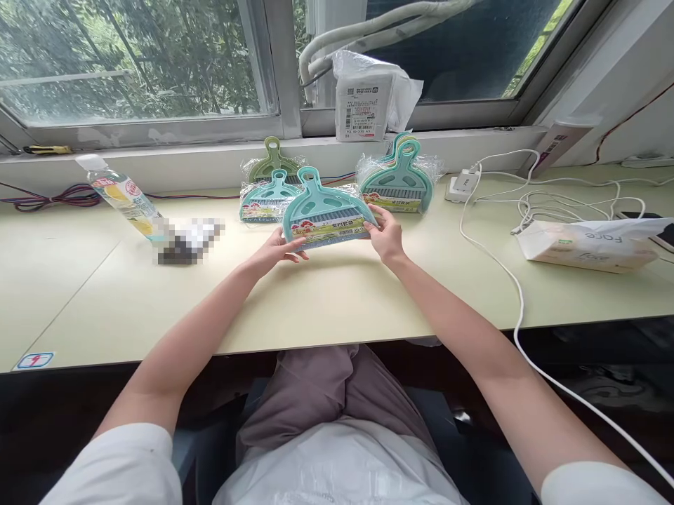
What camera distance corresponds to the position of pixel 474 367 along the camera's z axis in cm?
28.7

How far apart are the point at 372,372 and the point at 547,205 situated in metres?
0.679

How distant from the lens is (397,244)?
37.7 centimetres

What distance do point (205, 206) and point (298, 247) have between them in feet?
1.171

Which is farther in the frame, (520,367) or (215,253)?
(215,253)

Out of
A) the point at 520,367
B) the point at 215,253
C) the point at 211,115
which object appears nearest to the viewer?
the point at 520,367

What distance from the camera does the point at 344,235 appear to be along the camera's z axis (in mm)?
412

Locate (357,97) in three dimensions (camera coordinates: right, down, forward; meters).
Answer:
(0.044, -0.456, 0.508)

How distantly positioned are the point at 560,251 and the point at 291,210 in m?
0.480

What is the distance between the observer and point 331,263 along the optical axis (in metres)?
0.420

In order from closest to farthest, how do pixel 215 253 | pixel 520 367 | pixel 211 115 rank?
1. pixel 520 367
2. pixel 215 253
3. pixel 211 115

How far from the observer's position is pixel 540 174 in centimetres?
74.5

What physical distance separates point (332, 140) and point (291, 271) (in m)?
0.493

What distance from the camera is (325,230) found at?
406 mm

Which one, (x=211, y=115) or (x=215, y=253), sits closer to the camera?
(x=215, y=253)

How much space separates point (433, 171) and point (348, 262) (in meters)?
0.330

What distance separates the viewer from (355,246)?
0.459 m

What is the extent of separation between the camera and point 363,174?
0.543 metres

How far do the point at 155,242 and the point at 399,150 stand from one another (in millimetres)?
558

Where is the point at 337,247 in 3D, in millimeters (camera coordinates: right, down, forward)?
(1, -13, 450)

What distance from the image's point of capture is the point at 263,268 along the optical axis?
1.111ft

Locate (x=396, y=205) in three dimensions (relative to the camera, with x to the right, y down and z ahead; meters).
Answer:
(0.141, -0.150, 0.554)
